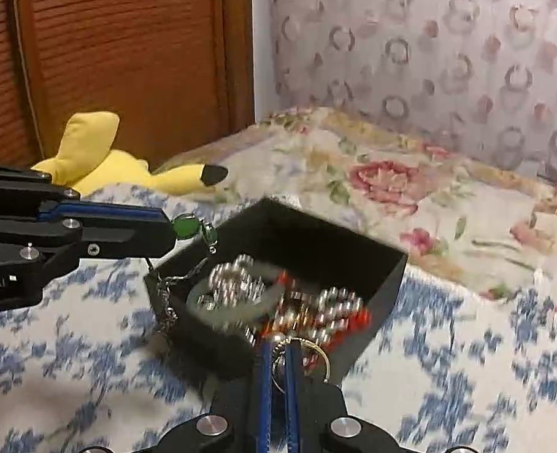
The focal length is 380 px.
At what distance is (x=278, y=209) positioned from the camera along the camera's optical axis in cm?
30.3

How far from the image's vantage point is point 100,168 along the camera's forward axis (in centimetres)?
67.0

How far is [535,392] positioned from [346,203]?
771 millimetres

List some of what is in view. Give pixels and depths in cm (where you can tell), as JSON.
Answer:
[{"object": "pale bangle", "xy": [231, 314]}, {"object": "silver chain", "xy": [165, 310]}, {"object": "small metal bead", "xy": [280, 366]}, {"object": "black box", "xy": [280, 274], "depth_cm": 25.9}, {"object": "gold ring", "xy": [317, 357]}, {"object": "silver bead bracelet", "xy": [243, 280]}]

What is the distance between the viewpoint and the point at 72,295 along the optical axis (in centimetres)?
29.6

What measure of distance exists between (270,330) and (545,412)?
0.200 metres

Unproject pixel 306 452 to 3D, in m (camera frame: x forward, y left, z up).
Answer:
(0.071, -0.006, -0.048)

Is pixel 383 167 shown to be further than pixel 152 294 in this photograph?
Yes

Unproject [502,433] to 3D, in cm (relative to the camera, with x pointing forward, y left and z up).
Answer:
(18.2, -14.3, -12.7)

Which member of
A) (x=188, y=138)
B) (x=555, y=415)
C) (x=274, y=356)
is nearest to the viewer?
(x=274, y=356)

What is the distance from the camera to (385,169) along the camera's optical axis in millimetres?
1142

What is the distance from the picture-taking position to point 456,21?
1.532 m

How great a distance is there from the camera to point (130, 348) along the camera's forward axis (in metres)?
0.251

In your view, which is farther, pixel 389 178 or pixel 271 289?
pixel 389 178

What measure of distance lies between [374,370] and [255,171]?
85.5cm

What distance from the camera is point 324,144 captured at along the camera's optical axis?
124.2cm

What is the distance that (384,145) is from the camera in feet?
4.240

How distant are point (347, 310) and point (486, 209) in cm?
89.3
